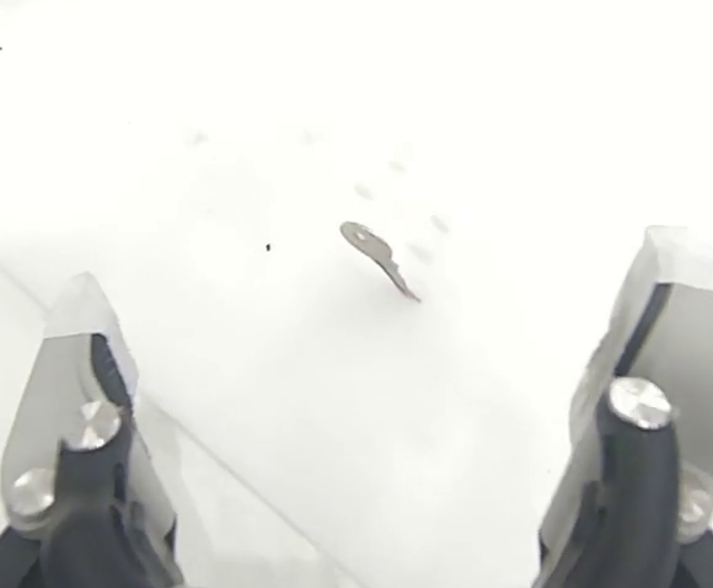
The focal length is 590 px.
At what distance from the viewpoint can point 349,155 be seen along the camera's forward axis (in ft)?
0.69

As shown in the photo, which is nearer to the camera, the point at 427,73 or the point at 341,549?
the point at 341,549

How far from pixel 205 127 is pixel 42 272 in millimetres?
75

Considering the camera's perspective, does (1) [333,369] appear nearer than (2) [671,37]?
Yes

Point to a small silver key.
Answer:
[381, 256]

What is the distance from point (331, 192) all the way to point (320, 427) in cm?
7.9

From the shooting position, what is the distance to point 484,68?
23.4cm

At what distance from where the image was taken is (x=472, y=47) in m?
0.24

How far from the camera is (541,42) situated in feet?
0.80

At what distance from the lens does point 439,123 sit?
22.0 centimetres

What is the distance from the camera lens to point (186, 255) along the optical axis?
7.43 inches

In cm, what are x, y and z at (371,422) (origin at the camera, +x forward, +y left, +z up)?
(17.7, -0.4, -3.8)

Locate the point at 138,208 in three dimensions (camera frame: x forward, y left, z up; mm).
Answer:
(193, 73, 28)

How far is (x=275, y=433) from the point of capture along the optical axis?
0.17 meters

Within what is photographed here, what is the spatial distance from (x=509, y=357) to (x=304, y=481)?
2.91 inches

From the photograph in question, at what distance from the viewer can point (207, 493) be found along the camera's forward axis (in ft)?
0.54

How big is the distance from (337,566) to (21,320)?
11.9cm
